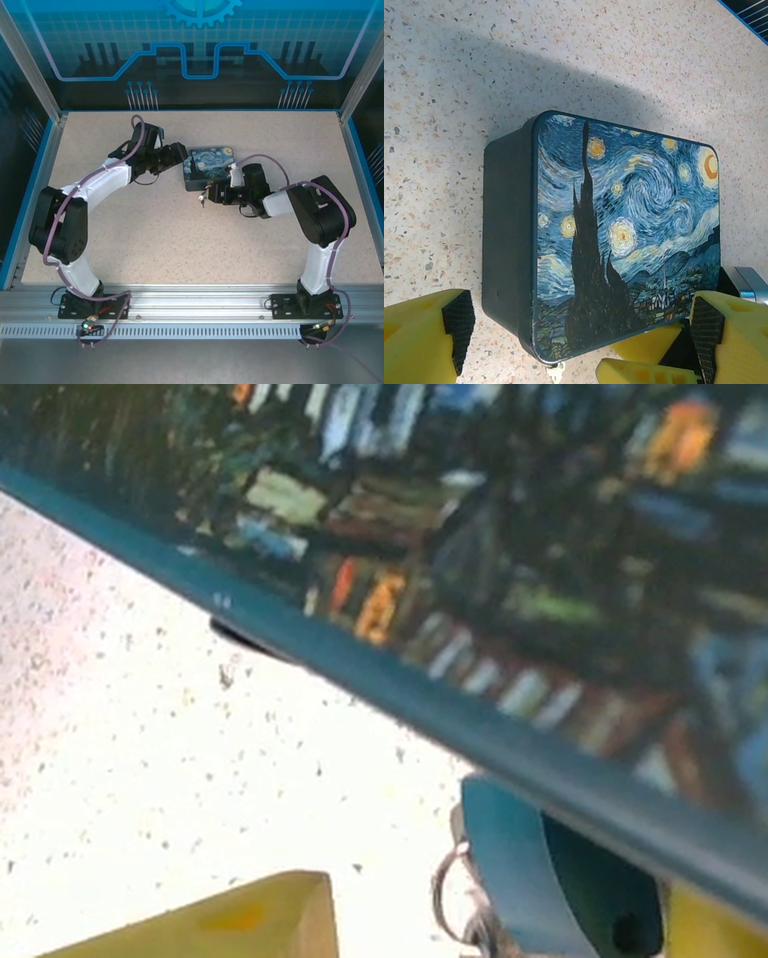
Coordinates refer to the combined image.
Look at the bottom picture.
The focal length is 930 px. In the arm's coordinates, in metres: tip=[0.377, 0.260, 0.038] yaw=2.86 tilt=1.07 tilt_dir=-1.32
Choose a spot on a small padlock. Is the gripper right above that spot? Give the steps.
Small padlock: at (554, 884)
Going straight down, the gripper lands at: (545, 919)
Error right in the picture ≈ 0.002 m
Error up in the picture ≈ 0.003 m
Picture right, in the arm's axes = (cos(yaw), sin(yaw)) = (cos(2.86), sin(2.86)) = (-0.961, 0.278)
Picture up, in the arm's axes = (-sin(yaw), cos(yaw)) = (-0.278, -0.961)
Move = error right × picture right + error up × picture up = 0.002 × (-0.961, 0.278) + 0.003 × (-0.278, -0.961) = (-0.003, -0.002) m
Goal = tip + move = (0.377, 0.260) + (-0.003, -0.002) = (0.374, 0.258) m
Distance to move = √((-0.003)² + (-0.002)²) = 0.004 m
Lined up (within 0.02 m)? 0.004 < 0.02, so yes
